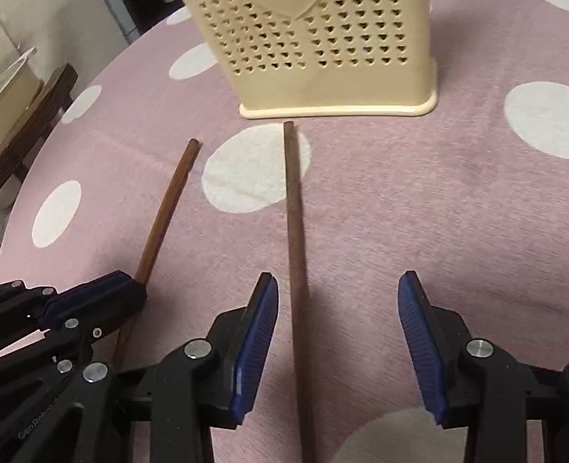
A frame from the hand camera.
Query: I'm trying to figure out if the point at <61, 158> or the point at <95, 231> is closer to the camera. Which? Use a full sentence.
Result: The nearer to the camera, of the point at <61, 158> and the point at <95, 231>, is the point at <95, 231>.
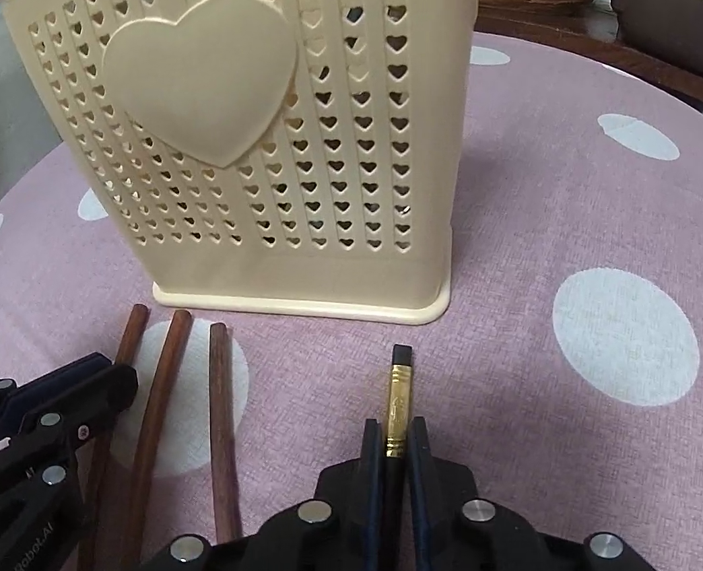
Query: I'm trying to figure out if the point at <77, 386> or the point at <274, 10> is closer to the camera. Which? Use a full sentence.
Result: The nearer to the camera, of the point at <77, 386> and the point at <274, 10>, is the point at <274, 10>.
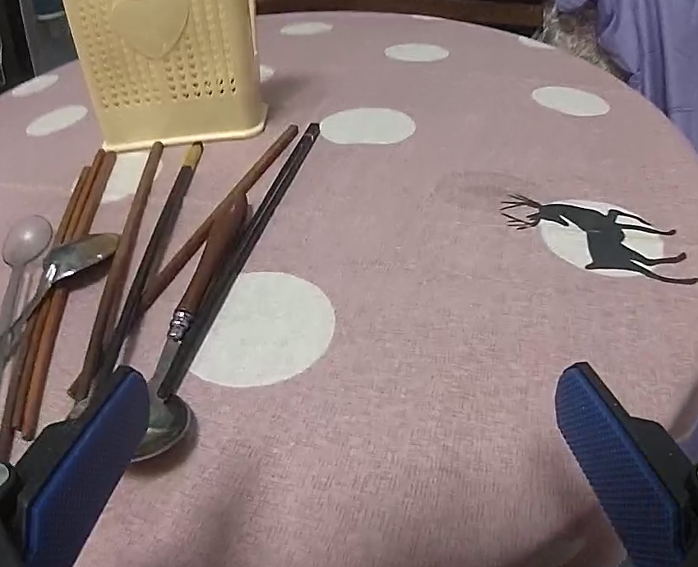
Query: I'm trying to figure out if the point at <106, 105> or the point at <430, 201> is closer to the camera. Which? Use a full sentence.
Result: The nearer to the camera, of the point at <106, 105> and the point at <430, 201>, is the point at <430, 201>.
